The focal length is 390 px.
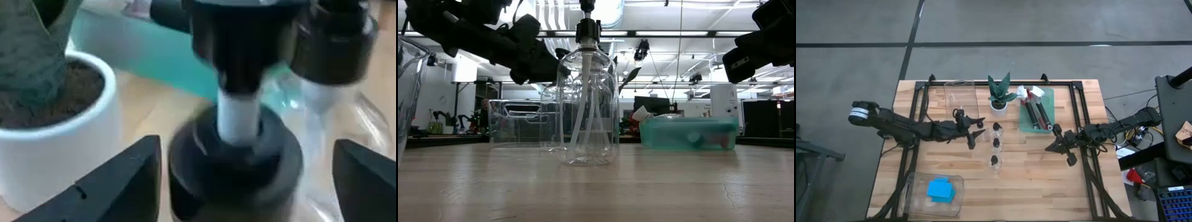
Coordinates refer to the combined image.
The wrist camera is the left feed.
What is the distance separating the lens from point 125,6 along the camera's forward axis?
14.06 inches

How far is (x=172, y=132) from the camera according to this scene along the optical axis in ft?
1.114

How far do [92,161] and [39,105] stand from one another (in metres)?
0.049

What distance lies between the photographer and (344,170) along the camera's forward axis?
96 mm

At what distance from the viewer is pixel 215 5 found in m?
0.076

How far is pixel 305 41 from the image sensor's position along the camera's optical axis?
0.461ft

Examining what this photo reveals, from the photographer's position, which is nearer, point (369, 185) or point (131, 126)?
point (369, 185)

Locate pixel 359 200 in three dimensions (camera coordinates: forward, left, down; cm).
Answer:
(8.9, -3.7, 2.0)

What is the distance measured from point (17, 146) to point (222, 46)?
0.189 m

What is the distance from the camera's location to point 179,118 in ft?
1.157

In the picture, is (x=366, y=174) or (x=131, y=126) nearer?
(x=366, y=174)

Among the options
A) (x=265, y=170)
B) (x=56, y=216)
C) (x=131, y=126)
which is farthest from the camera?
(x=131, y=126)

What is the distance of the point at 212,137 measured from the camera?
99 millimetres

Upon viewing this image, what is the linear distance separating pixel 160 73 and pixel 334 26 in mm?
259

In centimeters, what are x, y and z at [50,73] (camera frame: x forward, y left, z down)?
(23.9, 8.8, -2.3)

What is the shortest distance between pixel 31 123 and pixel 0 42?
0.196ft

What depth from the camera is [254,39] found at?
0.080m

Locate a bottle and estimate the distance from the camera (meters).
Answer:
(236,156), 0.095 meters
